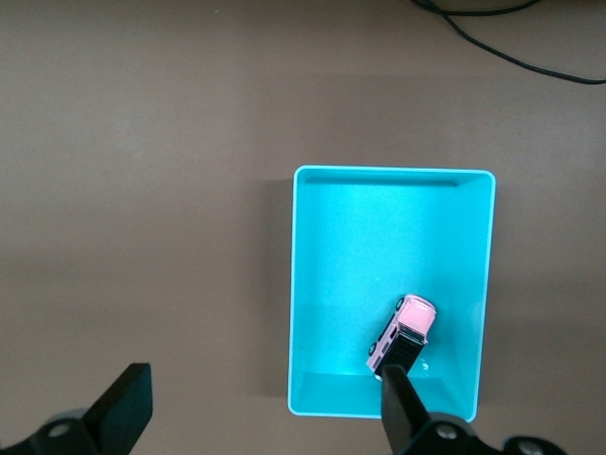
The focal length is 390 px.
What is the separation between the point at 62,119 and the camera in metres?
0.576

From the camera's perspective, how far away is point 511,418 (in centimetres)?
59.7

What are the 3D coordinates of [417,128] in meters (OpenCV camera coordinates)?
(0.163, -0.141, 0.560)

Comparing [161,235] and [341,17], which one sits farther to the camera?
[161,235]

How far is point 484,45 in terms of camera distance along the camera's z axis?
54.5cm

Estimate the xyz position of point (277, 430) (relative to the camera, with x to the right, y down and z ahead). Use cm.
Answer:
(-4.0, 32.0, 61.3)

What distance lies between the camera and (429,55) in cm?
54.9

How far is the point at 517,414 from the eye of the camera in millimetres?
597

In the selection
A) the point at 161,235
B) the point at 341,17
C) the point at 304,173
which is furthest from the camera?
the point at 161,235

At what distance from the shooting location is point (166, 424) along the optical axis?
61.9 centimetres

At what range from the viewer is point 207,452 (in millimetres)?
622

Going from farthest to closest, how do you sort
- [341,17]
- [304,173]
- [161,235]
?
[161,235], [341,17], [304,173]

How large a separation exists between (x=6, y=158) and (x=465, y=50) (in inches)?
27.25

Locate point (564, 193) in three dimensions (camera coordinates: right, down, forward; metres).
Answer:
(0.373, -0.049, 0.562)

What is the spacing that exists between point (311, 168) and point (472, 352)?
31.7cm

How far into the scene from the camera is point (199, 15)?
1.819 ft

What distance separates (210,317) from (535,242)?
0.493 metres

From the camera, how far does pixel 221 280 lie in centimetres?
59.3

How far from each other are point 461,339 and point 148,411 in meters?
0.487

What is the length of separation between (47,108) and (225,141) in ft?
0.898

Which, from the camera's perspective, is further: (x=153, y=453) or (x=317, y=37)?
(x=153, y=453)

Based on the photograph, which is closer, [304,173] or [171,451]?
[304,173]

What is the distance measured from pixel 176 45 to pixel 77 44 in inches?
5.76
